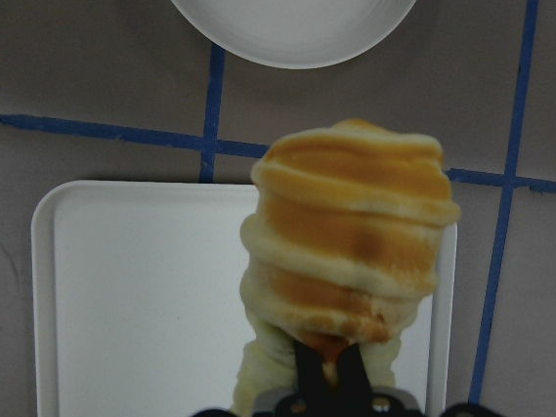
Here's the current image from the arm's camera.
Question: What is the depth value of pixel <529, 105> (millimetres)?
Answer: Approx. 355 mm

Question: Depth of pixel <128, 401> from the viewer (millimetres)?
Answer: Approx. 341 mm

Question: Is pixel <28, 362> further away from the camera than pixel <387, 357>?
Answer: Yes

